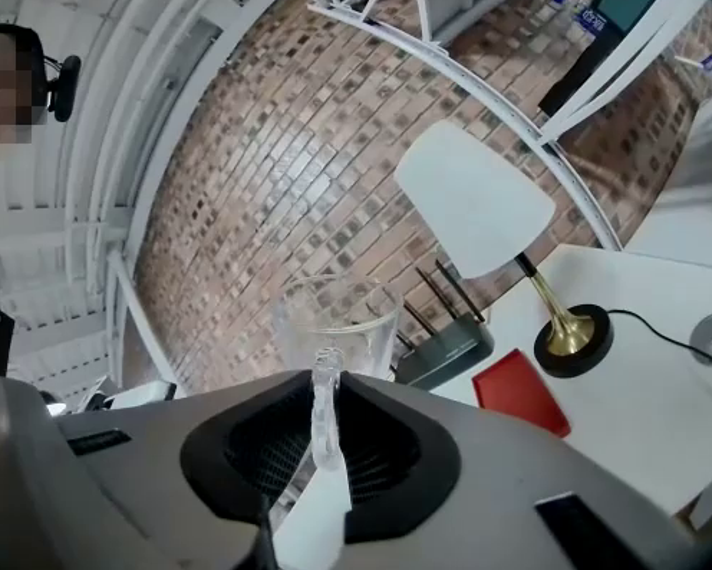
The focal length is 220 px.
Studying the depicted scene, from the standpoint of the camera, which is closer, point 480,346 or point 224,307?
point 480,346

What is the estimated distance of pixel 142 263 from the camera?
1299mm

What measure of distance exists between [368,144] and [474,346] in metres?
0.652

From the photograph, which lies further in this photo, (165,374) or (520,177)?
(165,374)

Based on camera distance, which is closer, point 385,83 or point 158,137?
point 385,83

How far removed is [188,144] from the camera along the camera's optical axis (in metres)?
0.869

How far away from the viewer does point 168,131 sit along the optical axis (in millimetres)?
905

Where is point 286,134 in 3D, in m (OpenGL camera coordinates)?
(-0.261, 0.585, -0.695)

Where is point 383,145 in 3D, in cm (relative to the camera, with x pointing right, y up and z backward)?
(9.9, 44.0, -60.9)

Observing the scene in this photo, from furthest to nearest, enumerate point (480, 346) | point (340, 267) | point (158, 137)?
point (158, 137)
point (340, 267)
point (480, 346)

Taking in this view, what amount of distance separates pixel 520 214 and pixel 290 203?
2.422 ft

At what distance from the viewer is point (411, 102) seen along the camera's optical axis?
54.6cm

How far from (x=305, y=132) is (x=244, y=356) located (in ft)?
3.583

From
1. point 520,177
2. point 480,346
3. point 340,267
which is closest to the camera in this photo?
point 520,177

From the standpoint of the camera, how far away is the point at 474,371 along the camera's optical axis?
0.442 m

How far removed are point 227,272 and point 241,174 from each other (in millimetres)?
471

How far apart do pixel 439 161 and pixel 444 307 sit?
0.523 metres

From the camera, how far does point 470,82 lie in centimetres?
43.2

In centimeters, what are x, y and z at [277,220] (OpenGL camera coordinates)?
(-30.6, 25.3, -79.0)

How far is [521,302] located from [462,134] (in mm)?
464

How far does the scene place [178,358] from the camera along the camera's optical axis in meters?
1.353

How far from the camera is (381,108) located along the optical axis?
22.75 inches

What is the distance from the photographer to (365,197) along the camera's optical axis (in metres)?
0.668
